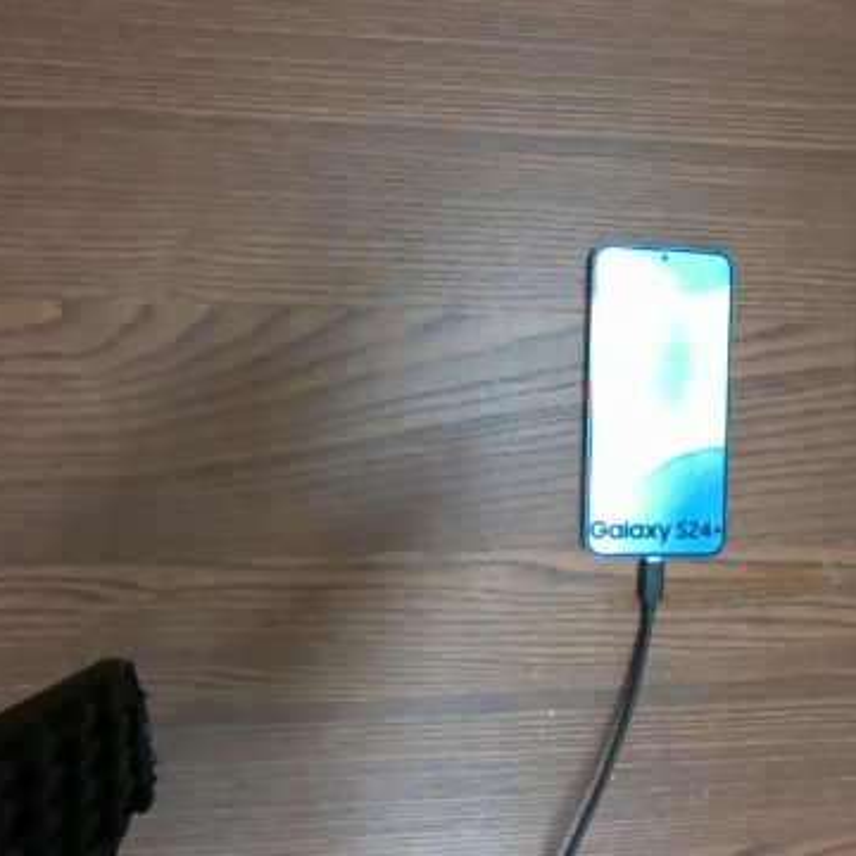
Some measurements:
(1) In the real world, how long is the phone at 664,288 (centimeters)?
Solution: 15.7 centimeters.
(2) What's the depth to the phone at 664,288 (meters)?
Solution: 0.394 meters.
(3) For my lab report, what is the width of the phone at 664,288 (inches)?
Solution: 2.9 inches.
